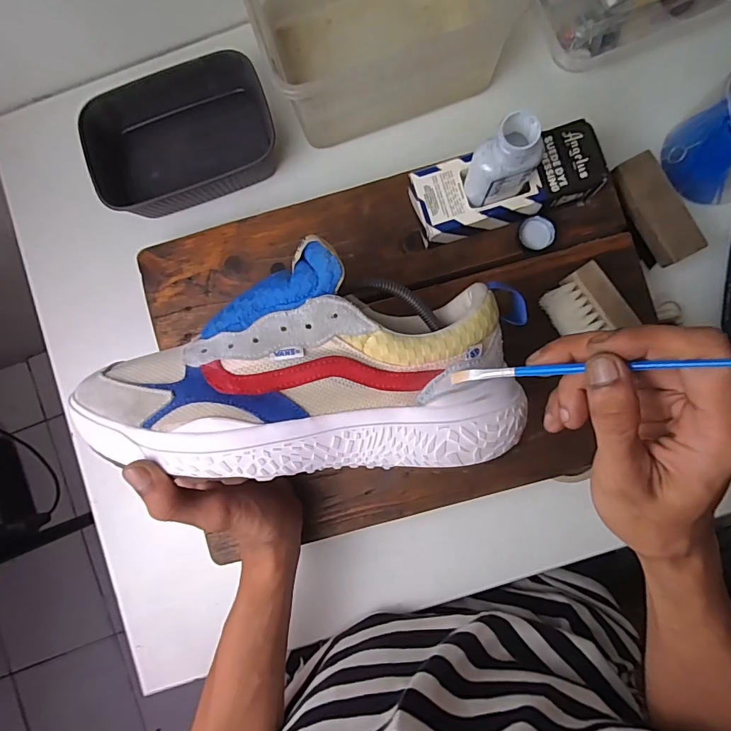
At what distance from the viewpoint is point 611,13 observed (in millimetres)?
400

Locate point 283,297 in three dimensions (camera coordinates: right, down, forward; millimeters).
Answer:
(-50, -42, 274)

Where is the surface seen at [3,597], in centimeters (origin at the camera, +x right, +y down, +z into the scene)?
(-107.2, 68.8, 132.4)

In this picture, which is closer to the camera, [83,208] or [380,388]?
[380,388]

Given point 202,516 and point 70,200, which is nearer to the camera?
point 202,516

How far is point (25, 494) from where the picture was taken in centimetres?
120.6

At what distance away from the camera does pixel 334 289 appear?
10.54 inches

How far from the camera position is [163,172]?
45.3 centimetres

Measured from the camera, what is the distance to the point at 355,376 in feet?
0.908

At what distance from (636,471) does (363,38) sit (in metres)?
0.437

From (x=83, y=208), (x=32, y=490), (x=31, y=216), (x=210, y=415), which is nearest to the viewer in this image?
(x=210, y=415)

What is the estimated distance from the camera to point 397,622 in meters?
0.378

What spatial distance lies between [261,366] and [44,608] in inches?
61.34

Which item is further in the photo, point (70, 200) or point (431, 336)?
point (70, 200)

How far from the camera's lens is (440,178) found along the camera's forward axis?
1.150 ft

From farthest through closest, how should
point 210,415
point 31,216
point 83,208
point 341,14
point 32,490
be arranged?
point 32,490, point 83,208, point 31,216, point 341,14, point 210,415

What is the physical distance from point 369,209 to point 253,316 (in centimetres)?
16.6

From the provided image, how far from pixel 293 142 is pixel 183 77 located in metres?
0.112

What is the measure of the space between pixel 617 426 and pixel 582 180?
223 millimetres

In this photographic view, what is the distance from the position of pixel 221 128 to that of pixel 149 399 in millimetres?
312

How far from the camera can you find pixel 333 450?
0.273 m

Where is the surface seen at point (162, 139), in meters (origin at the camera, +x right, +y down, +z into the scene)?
(-0.201, -0.224, 0.442)

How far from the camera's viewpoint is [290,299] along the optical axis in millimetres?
273
